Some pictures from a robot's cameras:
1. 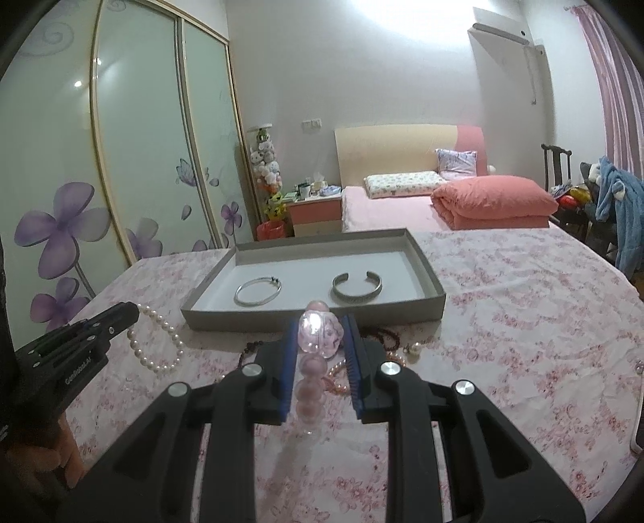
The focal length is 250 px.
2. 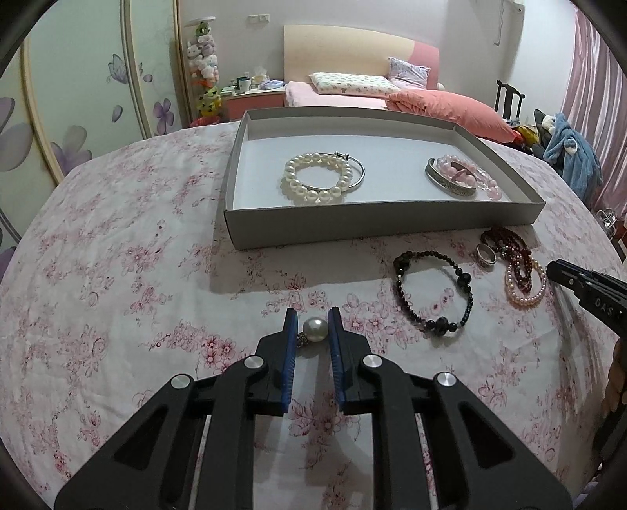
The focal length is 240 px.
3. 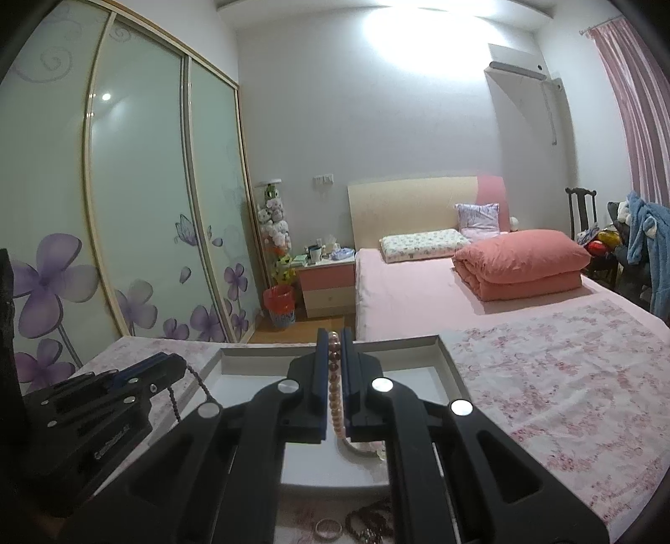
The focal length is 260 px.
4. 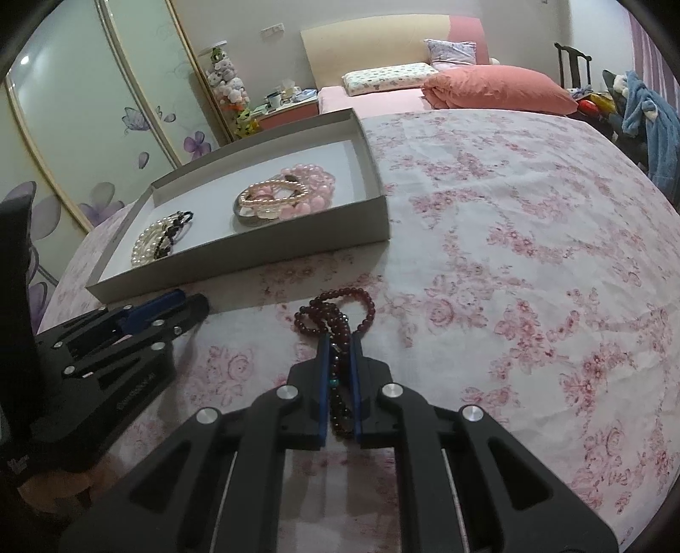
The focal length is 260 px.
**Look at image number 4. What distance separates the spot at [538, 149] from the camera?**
The camera is 0.7 feet from the spot at [538, 149].

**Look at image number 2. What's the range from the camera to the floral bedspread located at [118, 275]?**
I'd say 0.5 feet.

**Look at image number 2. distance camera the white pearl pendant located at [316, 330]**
Depth: 0.4 feet.

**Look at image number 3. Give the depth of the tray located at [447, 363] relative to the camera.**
I'd say 0.9 feet.

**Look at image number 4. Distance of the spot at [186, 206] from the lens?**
0.9 feet, roughly.

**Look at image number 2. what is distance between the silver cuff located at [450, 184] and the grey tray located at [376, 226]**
About 0.4 feet.

